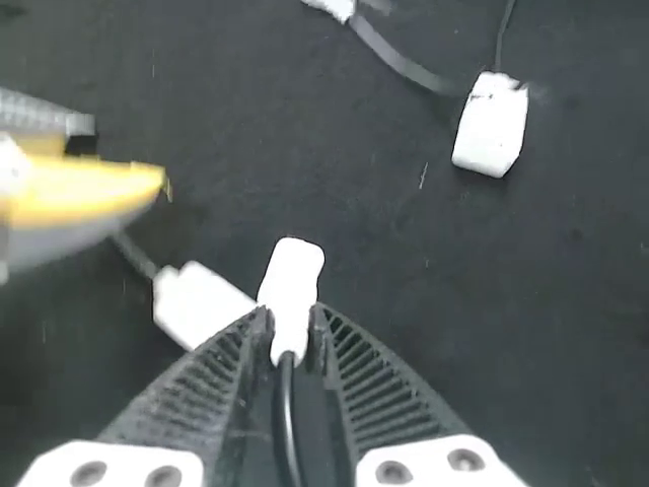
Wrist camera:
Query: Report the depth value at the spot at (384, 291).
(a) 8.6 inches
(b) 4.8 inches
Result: a
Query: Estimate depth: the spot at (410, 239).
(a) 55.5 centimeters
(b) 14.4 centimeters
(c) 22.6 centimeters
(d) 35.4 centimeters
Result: c
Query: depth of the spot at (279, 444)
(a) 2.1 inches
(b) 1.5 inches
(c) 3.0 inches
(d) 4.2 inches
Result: d
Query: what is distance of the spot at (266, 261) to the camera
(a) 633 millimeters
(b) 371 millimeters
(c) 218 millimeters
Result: c
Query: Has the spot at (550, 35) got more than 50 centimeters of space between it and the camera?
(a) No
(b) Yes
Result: a
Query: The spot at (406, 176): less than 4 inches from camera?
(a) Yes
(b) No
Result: b
